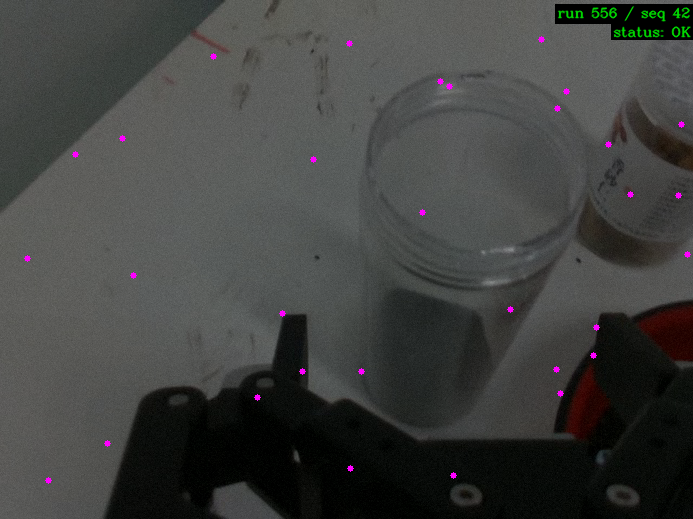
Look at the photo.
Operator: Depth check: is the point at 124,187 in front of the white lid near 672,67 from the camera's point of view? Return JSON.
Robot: {"result": false}
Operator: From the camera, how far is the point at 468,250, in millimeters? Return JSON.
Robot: {"result_mm": 174}
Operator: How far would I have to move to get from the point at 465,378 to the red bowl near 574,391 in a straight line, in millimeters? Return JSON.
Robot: {"result_mm": 45}
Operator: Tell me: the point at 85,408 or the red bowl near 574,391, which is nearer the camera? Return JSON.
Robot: {"result": "red bowl near 574,391"}
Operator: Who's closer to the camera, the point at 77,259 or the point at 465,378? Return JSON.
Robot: {"result": "point at 465,378"}
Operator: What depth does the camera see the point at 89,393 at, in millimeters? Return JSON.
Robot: {"result_mm": 331}
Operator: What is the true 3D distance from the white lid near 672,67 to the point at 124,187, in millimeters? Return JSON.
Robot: {"result_mm": 292}
